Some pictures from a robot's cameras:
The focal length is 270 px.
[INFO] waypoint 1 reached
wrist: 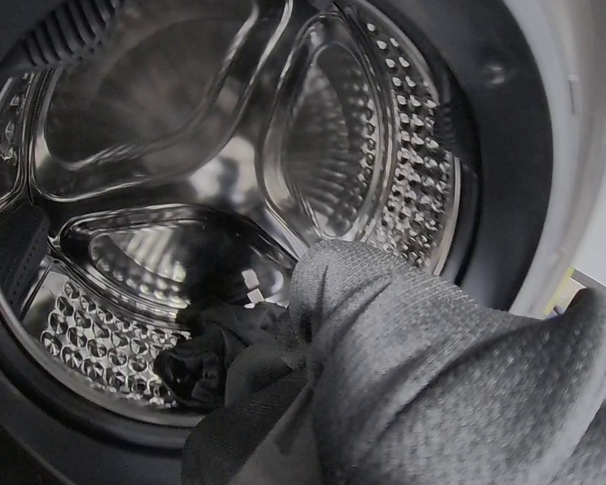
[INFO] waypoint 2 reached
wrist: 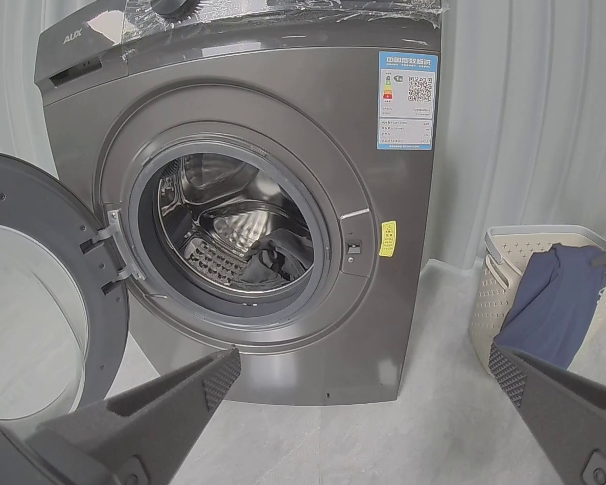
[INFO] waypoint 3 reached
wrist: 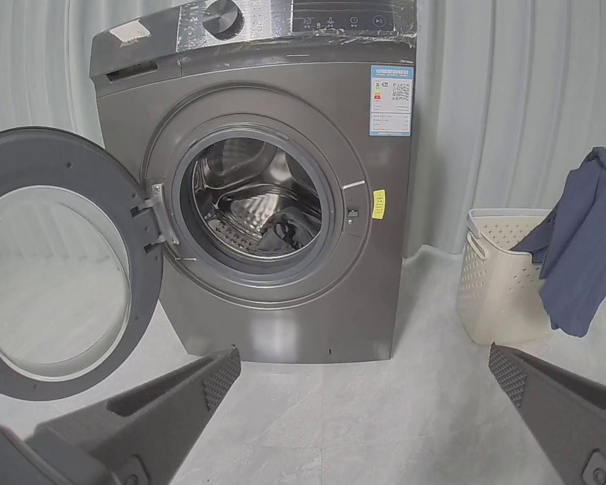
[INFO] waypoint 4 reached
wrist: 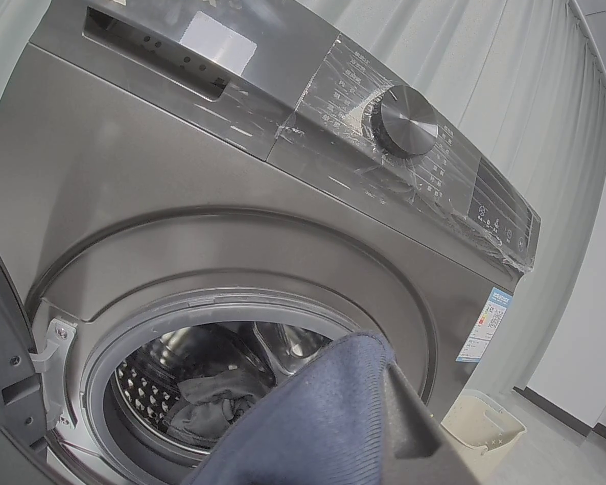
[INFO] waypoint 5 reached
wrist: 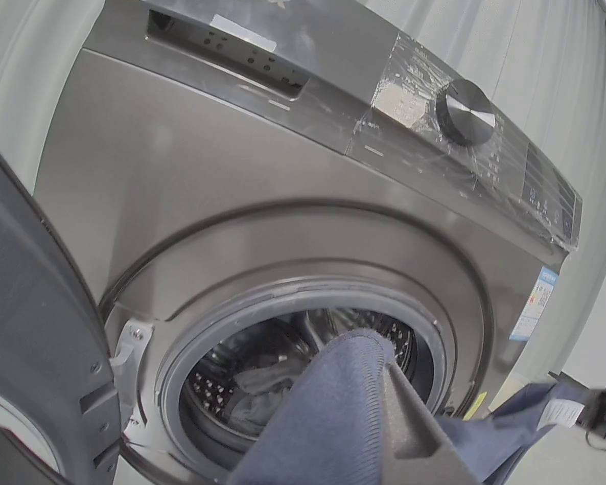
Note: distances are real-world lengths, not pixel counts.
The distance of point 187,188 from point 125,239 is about 61 mm.
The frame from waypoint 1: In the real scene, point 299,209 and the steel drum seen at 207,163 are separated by 143 mm, point to point.
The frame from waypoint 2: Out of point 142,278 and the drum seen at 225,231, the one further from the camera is the drum seen at 225,231.
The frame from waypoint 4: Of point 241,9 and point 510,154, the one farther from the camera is point 510,154.
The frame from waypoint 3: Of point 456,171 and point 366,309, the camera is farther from point 456,171.
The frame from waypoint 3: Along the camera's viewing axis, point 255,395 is 666 mm out.
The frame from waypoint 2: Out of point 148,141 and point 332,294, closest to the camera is point 148,141.
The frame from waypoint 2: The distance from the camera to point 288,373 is 534 mm.
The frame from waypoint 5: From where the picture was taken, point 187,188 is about 177 mm away.
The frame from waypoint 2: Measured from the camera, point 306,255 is 528 mm away.
